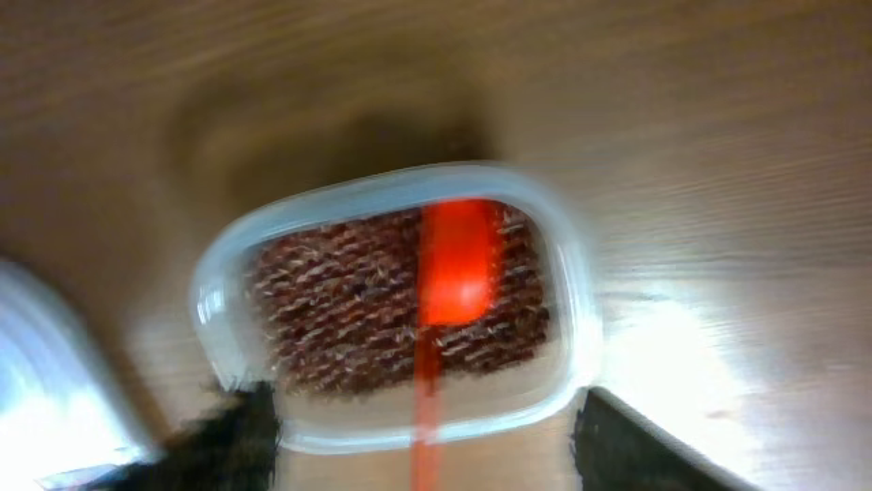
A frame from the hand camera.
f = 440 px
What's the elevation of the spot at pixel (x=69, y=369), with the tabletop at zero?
1.9cm
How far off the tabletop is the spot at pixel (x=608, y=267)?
0.0cm
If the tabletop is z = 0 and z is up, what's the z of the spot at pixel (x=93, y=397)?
1.7cm
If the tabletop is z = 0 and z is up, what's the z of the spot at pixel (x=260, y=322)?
5.2cm
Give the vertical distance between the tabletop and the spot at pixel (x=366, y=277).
4.4cm
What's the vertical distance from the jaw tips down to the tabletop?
15.2cm
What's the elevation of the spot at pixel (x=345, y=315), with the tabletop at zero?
4.6cm
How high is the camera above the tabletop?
22.8cm
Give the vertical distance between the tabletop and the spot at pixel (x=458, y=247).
5.1cm
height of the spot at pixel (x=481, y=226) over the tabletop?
4.8cm
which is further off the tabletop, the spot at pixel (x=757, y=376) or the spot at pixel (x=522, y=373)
the spot at pixel (x=522, y=373)
